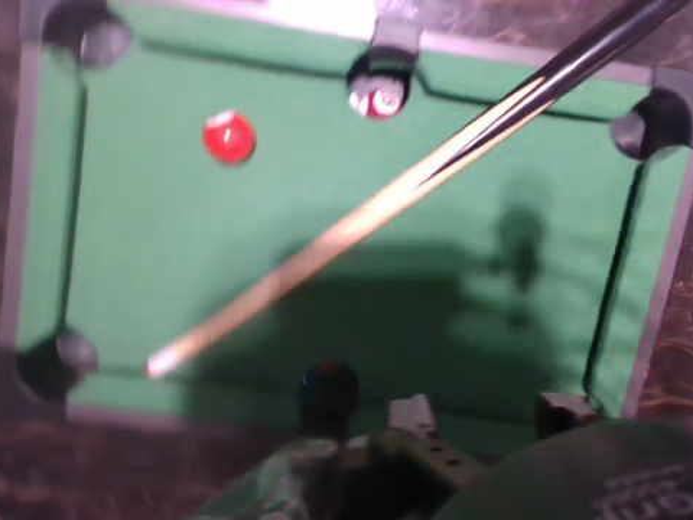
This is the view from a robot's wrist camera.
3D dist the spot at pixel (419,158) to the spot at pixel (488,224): 5 centimetres
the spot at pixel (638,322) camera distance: 35 centimetres
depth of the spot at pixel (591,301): 37 centimetres
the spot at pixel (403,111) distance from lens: 35 centimetres
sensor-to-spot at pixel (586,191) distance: 36 centimetres
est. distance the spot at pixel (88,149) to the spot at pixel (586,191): 27 centimetres
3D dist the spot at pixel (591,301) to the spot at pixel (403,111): 15 centimetres
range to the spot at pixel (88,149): 34 centimetres
